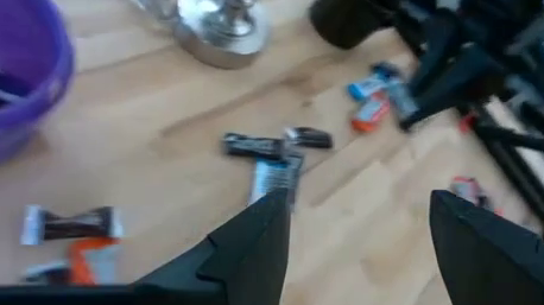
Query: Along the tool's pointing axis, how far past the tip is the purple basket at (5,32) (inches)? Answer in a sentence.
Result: To be level with the purple basket at (5,32), the gripper must still advance 9.8 in.
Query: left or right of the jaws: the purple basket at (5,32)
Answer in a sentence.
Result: To center on the purple basket at (5,32), the arm must translate left.
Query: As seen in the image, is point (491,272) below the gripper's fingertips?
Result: Yes.
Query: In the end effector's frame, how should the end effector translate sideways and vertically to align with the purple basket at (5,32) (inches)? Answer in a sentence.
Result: Aligning the claw with the purple basket at (5,32) in the gripper frame takes 11.6 in left and 1.2 in up.
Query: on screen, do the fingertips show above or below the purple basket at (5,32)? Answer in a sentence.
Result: The fingertips appear below the purple basket at (5,32) in the photo.
